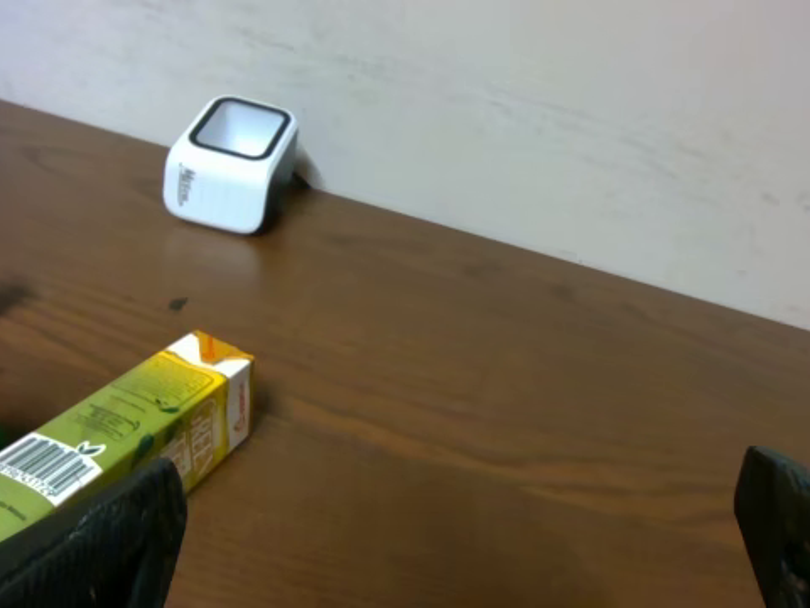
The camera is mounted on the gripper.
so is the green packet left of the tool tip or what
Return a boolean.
True
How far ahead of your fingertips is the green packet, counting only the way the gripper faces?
~0.118 meters
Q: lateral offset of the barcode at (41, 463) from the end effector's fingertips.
Left by 0.149 meters
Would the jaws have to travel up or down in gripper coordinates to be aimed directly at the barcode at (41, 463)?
Down
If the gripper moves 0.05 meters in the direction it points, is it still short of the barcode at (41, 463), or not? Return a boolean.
True
